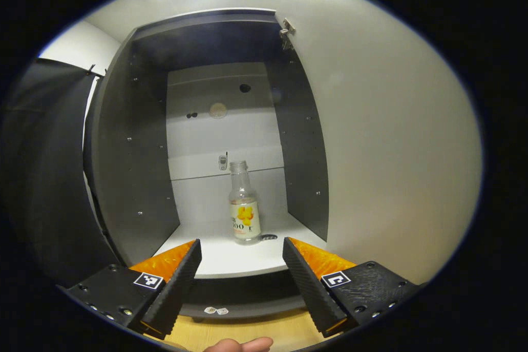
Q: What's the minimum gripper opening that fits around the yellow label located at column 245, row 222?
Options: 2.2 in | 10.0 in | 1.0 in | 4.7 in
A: 2.2 in
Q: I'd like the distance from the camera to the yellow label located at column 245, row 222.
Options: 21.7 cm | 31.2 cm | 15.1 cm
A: 31.2 cm
